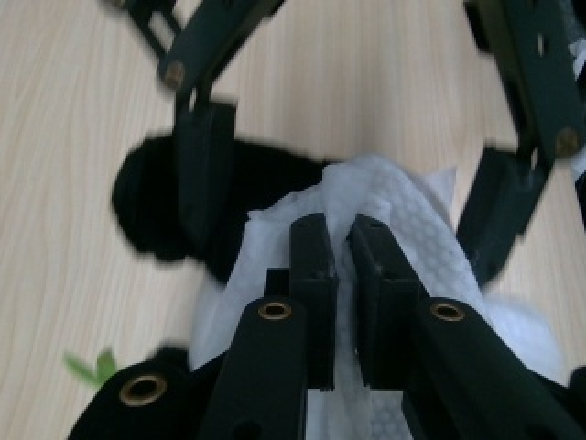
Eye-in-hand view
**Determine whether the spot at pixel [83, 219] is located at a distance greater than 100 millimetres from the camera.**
yep

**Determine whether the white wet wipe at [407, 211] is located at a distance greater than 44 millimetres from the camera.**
yep

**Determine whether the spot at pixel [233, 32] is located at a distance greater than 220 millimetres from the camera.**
nope

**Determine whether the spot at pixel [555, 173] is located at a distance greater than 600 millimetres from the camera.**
nope

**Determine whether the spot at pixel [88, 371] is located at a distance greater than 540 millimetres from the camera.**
nope

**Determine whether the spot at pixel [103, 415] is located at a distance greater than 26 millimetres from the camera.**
yep

